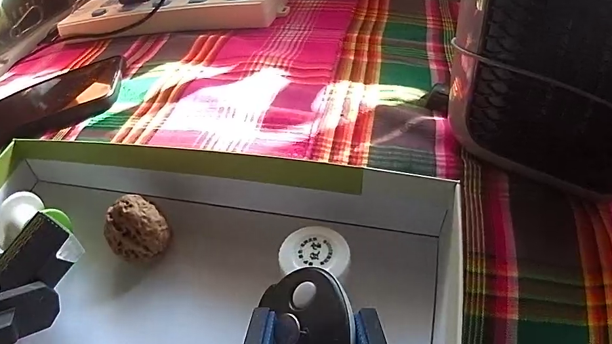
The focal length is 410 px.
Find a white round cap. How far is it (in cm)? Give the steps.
Pixel: (314, 251)
Endpoints: (279, 249), (349, 252)
Span in the image = sqrt((349 - 279)**2 + (252 - 249)**2) = 70 px
True span ~ 2.6 cm
Distance from the camera = focal length * true span / span in the image = 410 * 2.6 / 70 = 15.2 cm
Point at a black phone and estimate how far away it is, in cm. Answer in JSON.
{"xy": [44, 103], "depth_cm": 26.0}
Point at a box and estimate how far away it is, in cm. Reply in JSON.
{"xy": [156, 337], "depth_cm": 15.0}
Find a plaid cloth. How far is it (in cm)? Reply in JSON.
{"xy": [607, 272], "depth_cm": 15.6}
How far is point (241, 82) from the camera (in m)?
0.264
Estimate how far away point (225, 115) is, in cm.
23.9
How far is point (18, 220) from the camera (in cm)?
15.8
